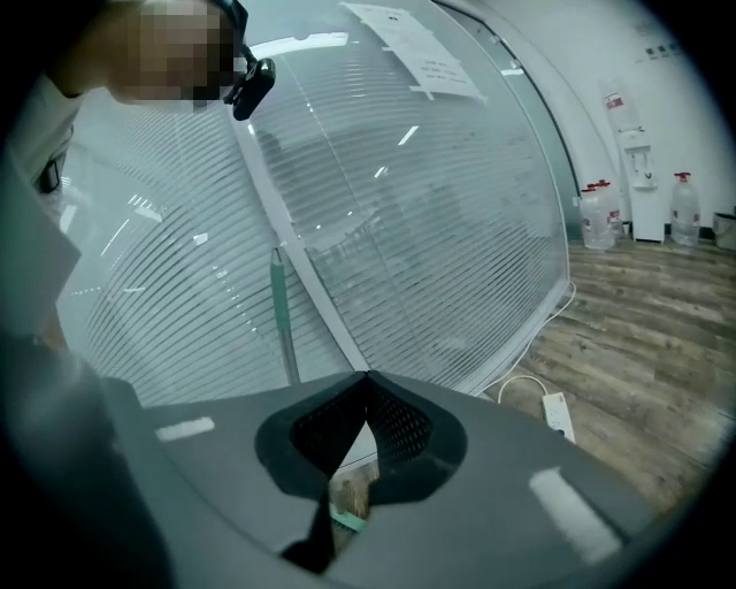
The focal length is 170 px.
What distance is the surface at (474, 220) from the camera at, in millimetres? 470mm.
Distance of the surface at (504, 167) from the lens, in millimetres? 473mm.
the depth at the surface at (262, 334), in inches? 14.6in.
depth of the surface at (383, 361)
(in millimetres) 464mm.
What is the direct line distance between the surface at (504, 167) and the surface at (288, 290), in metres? 0.843m.
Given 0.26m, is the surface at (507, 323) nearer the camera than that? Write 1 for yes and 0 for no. 0
